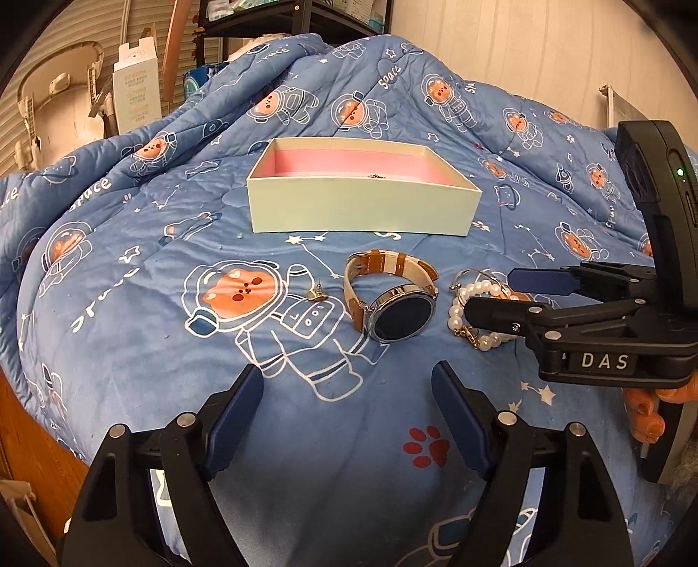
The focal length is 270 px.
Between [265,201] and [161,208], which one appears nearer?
[265,201]

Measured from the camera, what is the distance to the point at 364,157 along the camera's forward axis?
1.025 ft

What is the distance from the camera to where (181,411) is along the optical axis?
3.86 inches

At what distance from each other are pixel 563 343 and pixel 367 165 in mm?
315

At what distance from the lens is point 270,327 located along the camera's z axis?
0.14 metres

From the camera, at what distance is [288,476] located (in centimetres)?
8.7

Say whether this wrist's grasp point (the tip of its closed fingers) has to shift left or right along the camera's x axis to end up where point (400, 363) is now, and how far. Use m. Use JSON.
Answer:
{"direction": "right", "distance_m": 0.027}

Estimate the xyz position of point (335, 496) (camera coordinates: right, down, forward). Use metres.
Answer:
(-0.005, 0.079, 0.082)

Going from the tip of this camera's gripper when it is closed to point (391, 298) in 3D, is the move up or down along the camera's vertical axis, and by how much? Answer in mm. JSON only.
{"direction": "up", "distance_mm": 33}

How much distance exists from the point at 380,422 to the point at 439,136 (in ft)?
1.71

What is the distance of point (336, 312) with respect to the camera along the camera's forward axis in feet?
0.51

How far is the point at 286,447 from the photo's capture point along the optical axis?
9.6 cm

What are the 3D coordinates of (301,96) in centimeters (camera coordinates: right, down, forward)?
(-7.6, -31.8, 34.0)

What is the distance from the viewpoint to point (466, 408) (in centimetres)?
7.6

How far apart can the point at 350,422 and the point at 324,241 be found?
0.14 metres

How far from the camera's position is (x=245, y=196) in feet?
0.89

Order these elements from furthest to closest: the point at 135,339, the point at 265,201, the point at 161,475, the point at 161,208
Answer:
the point at 161,208 > the point at 265,201 > the point at 135,339 > the point at 161,475

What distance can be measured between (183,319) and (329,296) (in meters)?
0.09

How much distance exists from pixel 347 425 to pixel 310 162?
1.009ft

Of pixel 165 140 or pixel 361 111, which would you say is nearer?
pixel 165 140

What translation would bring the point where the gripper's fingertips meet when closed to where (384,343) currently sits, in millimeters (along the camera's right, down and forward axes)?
(20, -7, 15)

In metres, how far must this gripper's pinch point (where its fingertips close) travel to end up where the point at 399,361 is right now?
0.03

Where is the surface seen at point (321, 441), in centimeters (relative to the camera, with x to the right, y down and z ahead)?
(-1.1, 6.2, 10.0)

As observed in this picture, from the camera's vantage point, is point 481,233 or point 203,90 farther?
point 203,90

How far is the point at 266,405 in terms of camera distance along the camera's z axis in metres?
0.11

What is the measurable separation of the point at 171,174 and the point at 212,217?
0.571 feet

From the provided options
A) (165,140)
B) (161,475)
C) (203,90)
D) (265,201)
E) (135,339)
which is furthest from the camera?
(203,90)
